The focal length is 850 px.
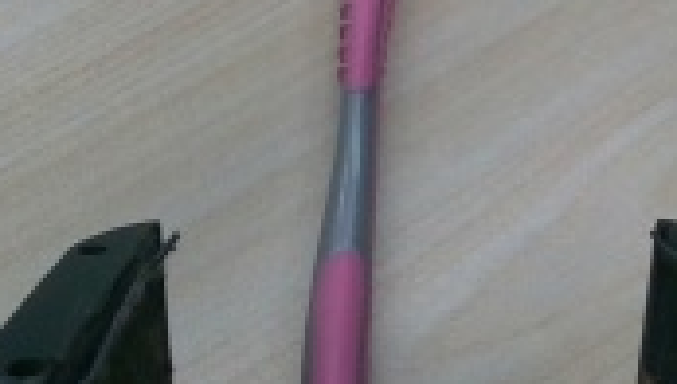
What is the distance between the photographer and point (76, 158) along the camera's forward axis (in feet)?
0.51

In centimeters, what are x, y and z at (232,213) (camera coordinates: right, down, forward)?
(-1.8, 0.4, 14.8)

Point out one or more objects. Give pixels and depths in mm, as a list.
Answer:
- pink toothbrush [358, 201]: 139 mm

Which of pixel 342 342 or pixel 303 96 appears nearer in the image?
pixel 342 342

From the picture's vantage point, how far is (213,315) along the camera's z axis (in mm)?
139

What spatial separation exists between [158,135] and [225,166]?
15 millimetres

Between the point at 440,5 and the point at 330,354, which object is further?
the point at 440,5

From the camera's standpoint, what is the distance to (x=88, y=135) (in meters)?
0.16

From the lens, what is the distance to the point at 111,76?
16.5cm

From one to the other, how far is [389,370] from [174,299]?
0.04 meters

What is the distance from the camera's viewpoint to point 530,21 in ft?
0.54

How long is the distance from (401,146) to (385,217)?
14 mm

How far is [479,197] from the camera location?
14.6cm

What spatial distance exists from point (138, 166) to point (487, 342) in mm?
69

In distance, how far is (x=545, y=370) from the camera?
0.429 ft

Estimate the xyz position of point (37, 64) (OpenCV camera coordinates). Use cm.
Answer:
(-5.9, -2.5, 16.8)

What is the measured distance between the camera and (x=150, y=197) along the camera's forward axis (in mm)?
151
